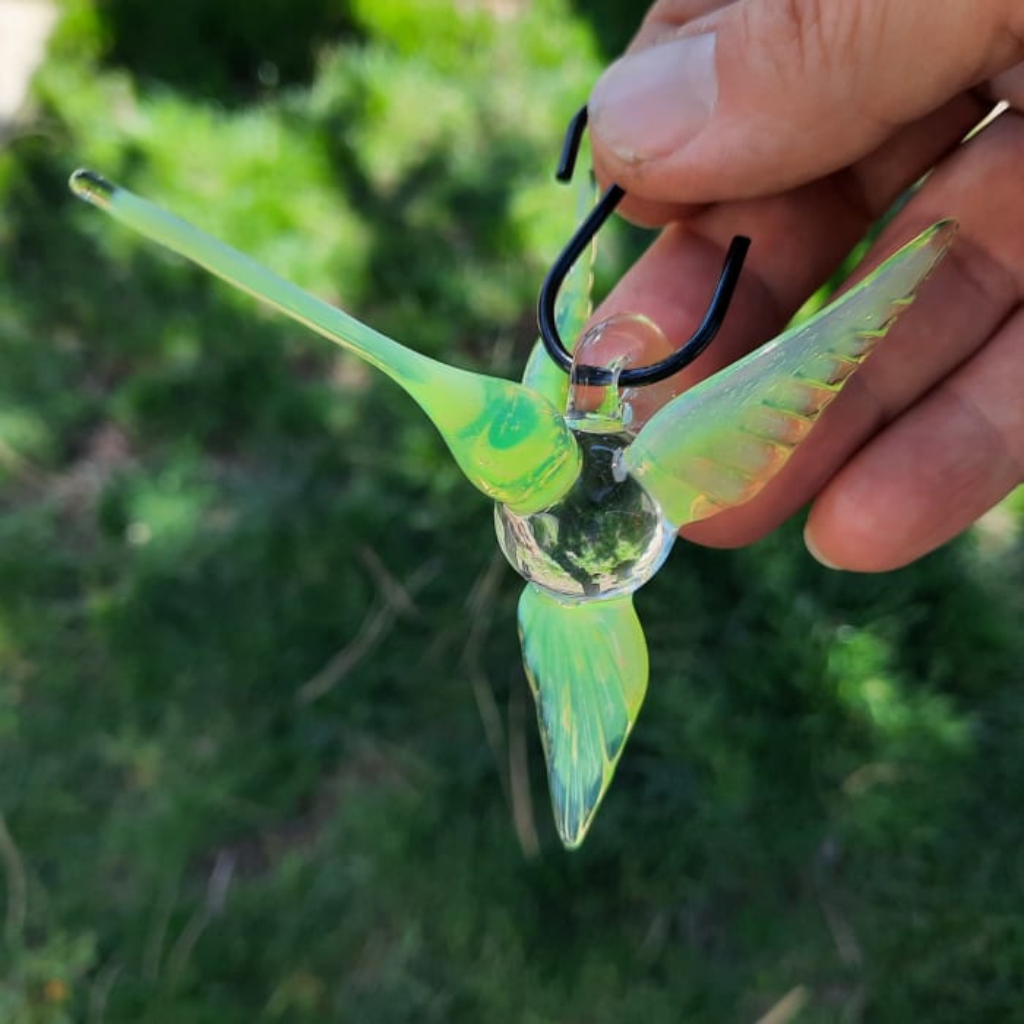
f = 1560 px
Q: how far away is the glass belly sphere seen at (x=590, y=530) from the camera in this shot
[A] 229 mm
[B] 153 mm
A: [B] 153 mm
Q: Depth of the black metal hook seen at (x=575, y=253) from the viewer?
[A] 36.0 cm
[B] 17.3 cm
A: [B] 17.3 cm
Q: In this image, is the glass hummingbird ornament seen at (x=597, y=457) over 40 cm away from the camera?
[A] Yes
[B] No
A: [B] No
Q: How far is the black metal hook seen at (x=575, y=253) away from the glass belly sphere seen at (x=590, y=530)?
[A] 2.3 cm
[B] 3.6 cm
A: [B] 3.6 cm
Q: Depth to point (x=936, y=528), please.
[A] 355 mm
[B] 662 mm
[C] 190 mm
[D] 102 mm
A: [C] 190 mm
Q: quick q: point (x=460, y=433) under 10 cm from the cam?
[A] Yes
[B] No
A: [B] No
